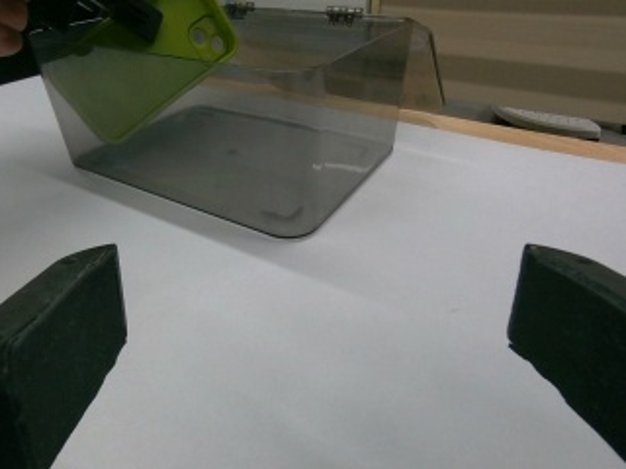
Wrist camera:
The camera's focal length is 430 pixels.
Could you figure out which of pixel (313, 341) and pixel (112, 159) is farther away?
Pixel (112, 159).

Could you estimate how far the case @ (149, 67) is from the camera?
22.9 cm.

So how far away from us is pixel (235, 223) in this picture?
26.5 cm.

